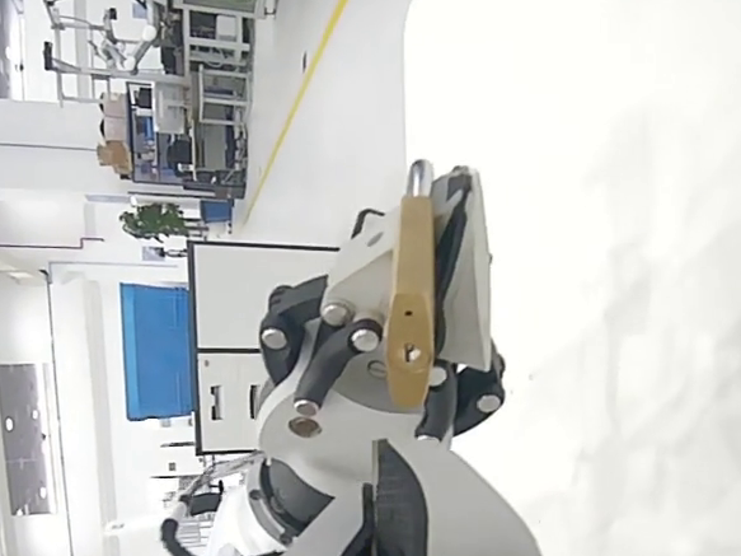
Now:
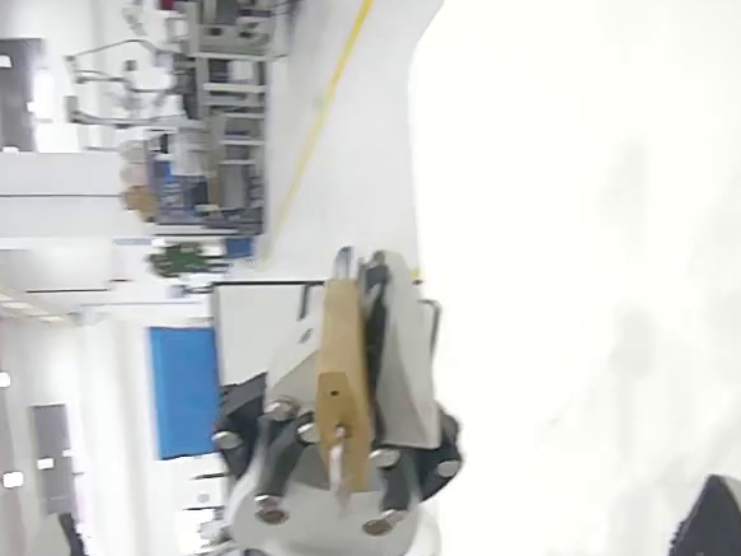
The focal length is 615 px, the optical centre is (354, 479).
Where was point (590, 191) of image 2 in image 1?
[587, 150]
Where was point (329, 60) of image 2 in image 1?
[319, 22]
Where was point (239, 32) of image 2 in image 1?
out of view
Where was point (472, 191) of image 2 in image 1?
[467, 150]
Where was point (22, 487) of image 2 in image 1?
out of view
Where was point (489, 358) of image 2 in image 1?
hidden
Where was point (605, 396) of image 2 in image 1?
[590, 354]
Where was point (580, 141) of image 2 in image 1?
[580, 100]
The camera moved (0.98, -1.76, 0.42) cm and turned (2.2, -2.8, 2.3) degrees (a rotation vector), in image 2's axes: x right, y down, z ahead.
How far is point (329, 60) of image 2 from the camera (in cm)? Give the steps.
Match in image 1: (319, 22)
Lens distortion: too large to triangulate
Depth by eye ≈ 342.0 cm
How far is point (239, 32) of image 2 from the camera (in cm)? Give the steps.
Match in image 1: out of view, so can't triangulate
Depth by eye ≈ 426.2 cm
